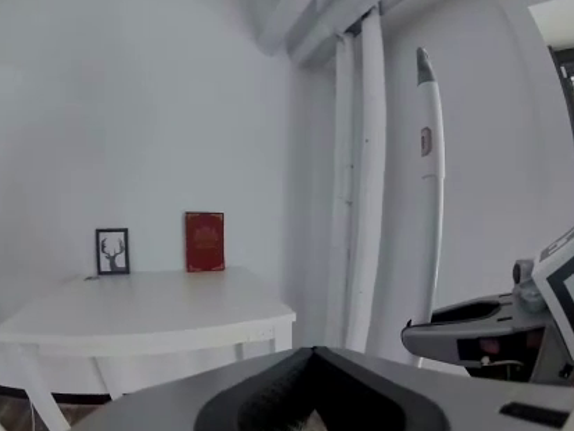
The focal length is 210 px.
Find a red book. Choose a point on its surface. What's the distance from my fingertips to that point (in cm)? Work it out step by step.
Where the fingertips would meet: pixel (322, 336), depth ≈ 11.0 cm
Red book: pixel (205, 242), depth ≈ 91.2 cm
Forward = object depth − fingertip depth = 91.2 − 11.0 = 80.2 cm
Right of the fingertips ≈ -48.6 cm
Down from the fingertips ≈ -4.2 cm
Straight-line distance = √(forward² + right² + down²) = √(80.2² + (-48.6)² + (-4.2)²) = 93.9 cm
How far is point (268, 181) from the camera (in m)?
1.073
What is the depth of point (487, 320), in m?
0.130
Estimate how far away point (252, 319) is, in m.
0.486
